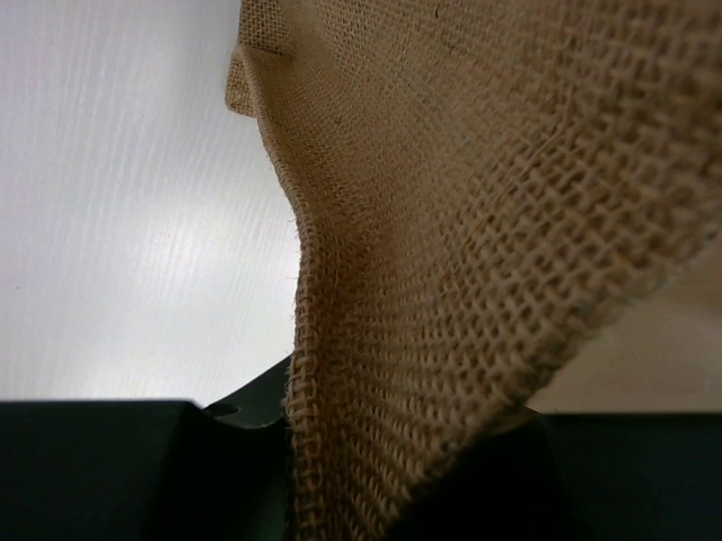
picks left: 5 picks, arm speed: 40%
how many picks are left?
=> 5 picks
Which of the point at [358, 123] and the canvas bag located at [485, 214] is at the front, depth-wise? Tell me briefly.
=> It looks like the canvas bag located at [485, 214] is nearer.
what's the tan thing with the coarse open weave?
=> It's a piece of burlap-like fabric, possibly a sack.
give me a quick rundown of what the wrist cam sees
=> A coarse brown woven cloth hangs down through the middle and right of the view, very close to the camera. Behind it on the left is a pale, shiny surface with faint grain. Black gripper parts show along the bottom on both sides of the cloth.
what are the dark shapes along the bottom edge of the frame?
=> They look like the gripper's own black fingers.
